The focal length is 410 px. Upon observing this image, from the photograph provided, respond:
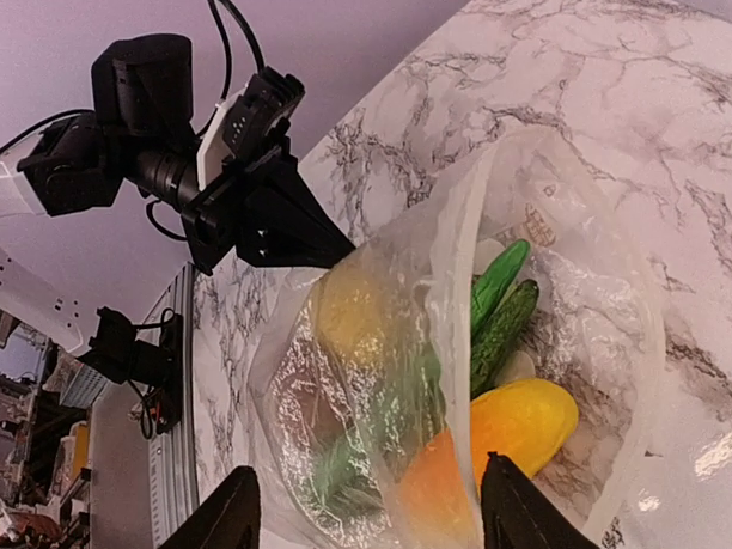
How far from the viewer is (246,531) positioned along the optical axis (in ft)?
0.272

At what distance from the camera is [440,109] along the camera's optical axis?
0.398 m

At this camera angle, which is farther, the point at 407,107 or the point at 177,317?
the point at 177,317

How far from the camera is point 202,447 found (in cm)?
43.6

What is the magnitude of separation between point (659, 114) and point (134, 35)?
59.6cm

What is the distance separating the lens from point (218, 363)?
487 millimetres

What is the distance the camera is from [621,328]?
202 mm

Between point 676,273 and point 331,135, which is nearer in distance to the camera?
point 676,273

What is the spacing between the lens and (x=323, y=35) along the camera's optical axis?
508 millimetres

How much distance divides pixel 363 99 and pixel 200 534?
1.765 ft

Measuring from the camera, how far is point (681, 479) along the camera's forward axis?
14.6 centimetres

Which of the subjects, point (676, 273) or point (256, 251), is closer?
point (676, 273)

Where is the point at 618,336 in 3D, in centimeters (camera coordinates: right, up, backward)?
(14.3, -3.5, -20.2)

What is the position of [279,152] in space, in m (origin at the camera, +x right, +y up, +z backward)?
(-0.061, 0.086, -0.277)

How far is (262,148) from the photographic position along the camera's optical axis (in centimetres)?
25.2

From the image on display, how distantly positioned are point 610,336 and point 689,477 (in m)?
0.092

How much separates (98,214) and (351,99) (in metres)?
0.467
